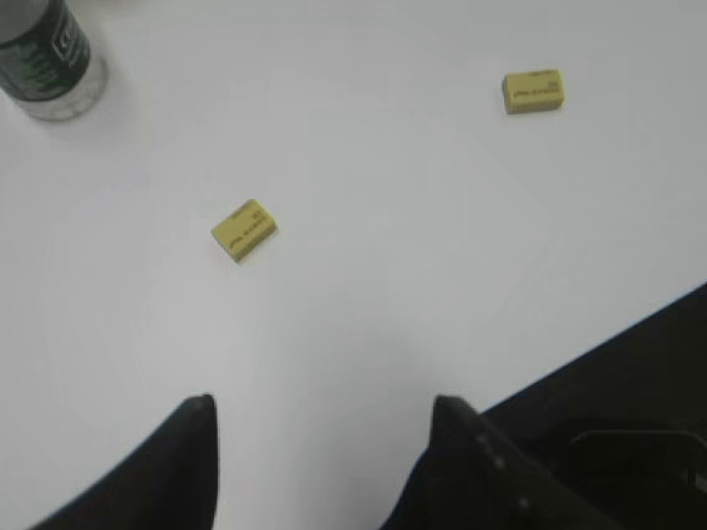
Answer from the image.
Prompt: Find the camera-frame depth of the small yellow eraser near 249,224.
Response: roughly 34.8 centimetres

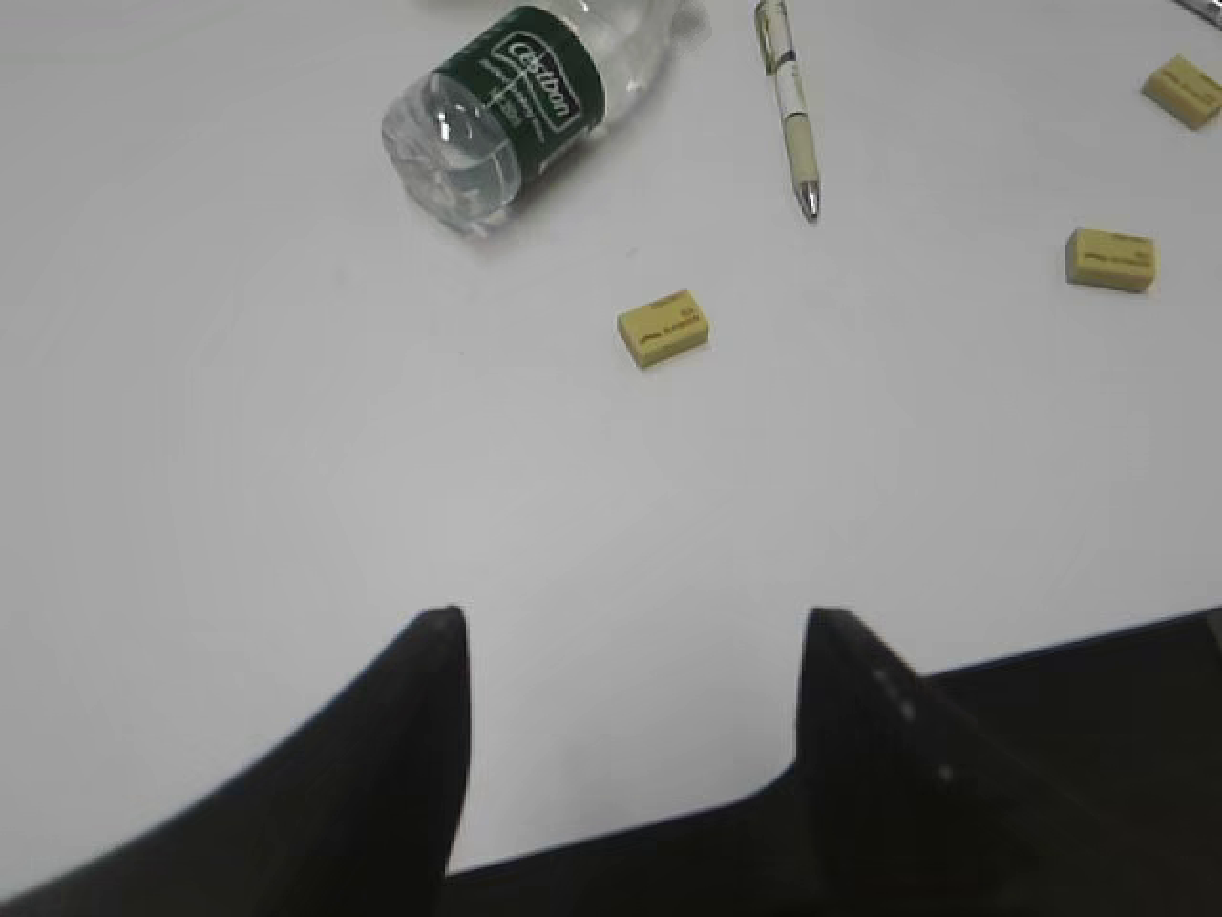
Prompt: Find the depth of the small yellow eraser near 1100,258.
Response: roughly 39.3 centimetres

